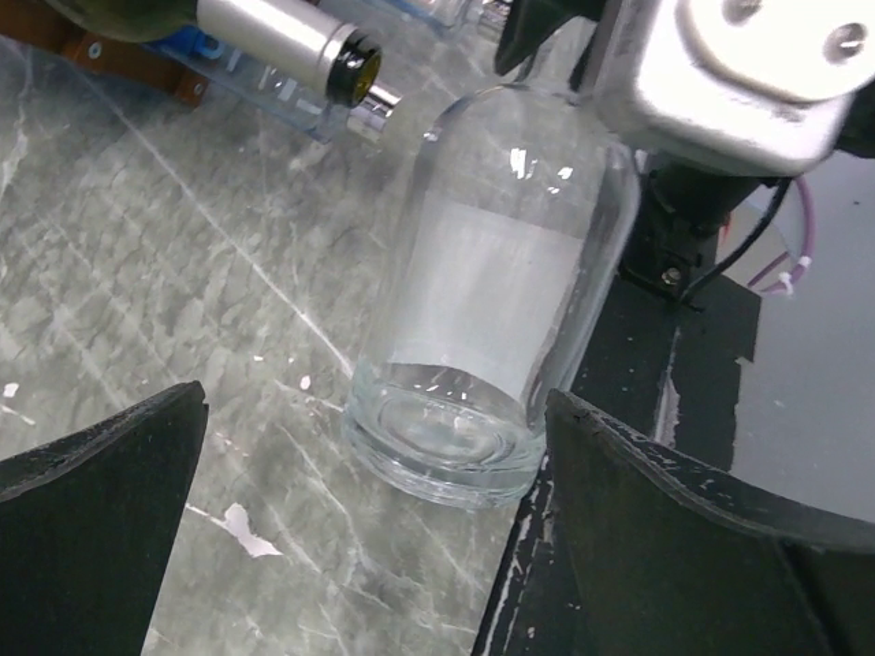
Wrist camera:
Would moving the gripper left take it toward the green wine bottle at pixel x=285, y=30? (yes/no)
Yes
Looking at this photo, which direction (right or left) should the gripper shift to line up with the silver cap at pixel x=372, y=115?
Left
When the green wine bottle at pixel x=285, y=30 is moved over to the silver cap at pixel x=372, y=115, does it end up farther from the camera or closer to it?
Farther
